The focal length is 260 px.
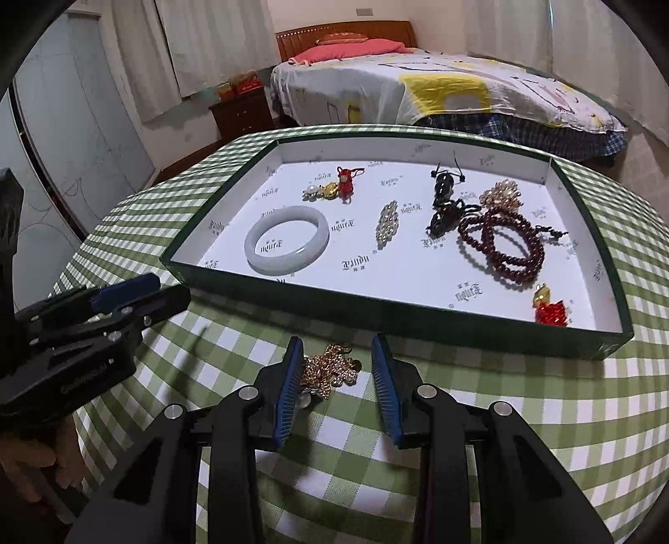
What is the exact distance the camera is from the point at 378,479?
3.60 inches

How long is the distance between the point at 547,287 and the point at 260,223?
229mm

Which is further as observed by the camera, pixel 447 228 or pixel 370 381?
pixel 447 228

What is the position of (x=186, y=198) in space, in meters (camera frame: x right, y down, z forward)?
(-0.218, -0.118, 0.311)

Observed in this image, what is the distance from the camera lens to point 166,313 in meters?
0.12

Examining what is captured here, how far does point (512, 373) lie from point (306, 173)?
0.875ft

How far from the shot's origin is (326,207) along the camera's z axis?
8.70 inches

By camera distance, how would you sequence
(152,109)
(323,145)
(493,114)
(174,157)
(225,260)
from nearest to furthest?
(225,260) → (323,145) → (493,114) → (152,109) → (174,157)

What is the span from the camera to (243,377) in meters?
0.14

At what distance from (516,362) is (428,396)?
81 mm

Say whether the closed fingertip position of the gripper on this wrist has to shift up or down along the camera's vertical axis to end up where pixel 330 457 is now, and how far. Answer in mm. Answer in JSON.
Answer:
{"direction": "down", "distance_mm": 48}

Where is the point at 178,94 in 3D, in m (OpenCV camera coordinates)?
(-1.341, -1.565, 1.414)

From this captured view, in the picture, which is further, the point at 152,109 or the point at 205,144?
the point at 205,144

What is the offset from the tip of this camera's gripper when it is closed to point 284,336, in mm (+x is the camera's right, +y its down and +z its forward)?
(-33, -3, 20)

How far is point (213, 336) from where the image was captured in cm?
15.7

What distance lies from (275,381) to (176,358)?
4.47 inches

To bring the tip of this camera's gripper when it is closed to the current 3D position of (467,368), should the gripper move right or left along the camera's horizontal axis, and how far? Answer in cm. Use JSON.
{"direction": "right", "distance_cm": 6.7}

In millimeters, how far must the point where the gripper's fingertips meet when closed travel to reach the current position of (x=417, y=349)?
41

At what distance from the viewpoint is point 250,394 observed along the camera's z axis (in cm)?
7.4

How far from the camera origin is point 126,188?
4.321 ft

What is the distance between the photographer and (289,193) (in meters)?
0.25

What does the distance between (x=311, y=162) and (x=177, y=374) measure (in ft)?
0.87

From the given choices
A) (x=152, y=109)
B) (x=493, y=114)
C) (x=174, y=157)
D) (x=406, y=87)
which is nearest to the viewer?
(x=406, y=87)

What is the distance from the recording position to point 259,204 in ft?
0.81

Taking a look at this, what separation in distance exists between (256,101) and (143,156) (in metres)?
1.15

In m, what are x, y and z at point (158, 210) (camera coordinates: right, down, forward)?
(-0.278, -0.107, 0.315)

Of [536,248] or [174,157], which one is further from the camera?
[174,157]
